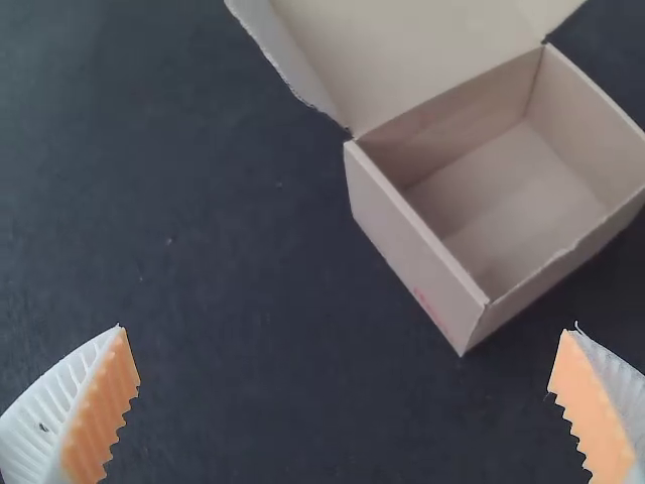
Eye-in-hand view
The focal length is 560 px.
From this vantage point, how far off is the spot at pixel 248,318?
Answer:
Around 366 mm.
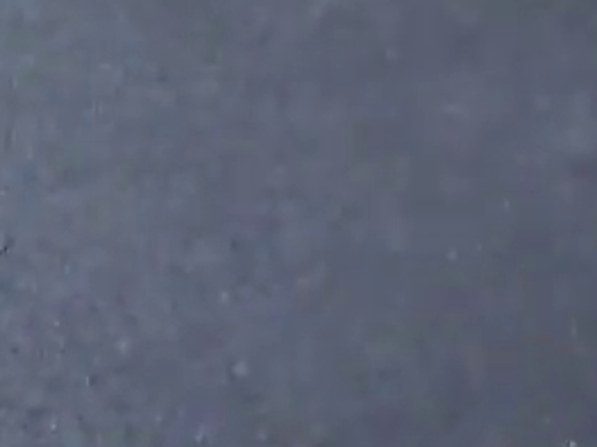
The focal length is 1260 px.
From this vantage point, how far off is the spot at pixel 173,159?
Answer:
Around 347 mm.
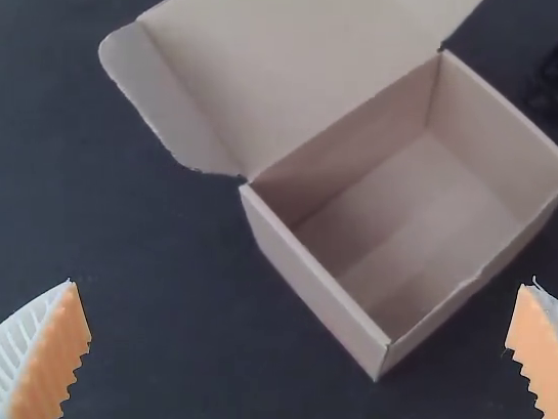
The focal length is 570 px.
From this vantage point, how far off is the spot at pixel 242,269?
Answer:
Around 399 mm.
